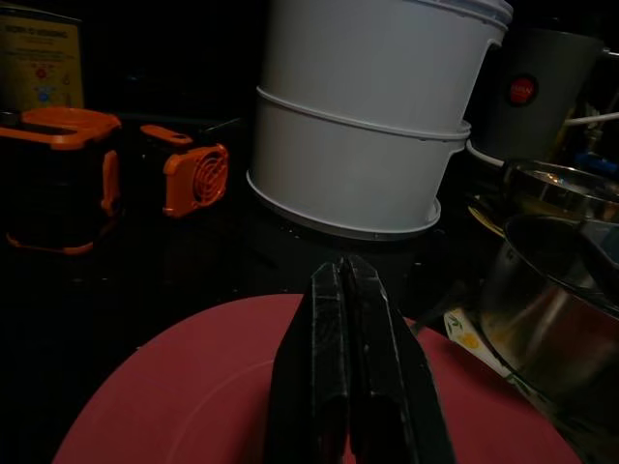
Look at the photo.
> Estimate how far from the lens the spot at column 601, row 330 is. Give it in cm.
Somewhere near 19.6 cm.
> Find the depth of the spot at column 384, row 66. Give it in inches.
About 12.5 in from the camera.
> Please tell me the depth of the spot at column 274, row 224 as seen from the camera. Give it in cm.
The spot at column 274, row 224 sits about 37.8 cm away.
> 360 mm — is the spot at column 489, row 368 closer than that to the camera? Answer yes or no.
yes
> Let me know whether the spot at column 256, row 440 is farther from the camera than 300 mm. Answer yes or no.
no
